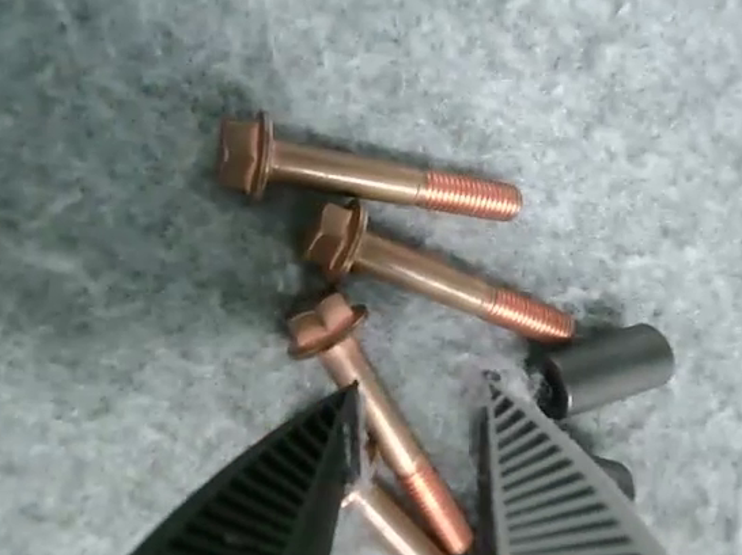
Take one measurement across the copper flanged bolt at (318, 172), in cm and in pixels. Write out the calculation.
True span ~ 6.0 cm
Endpoints: (221, 144), (467, 215)
Span in the image = sqrt((467 - 221)**2 + (215 - 144)**2) = 256 px
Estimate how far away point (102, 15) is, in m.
0.128
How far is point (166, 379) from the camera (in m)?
0.133
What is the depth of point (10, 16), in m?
0.123
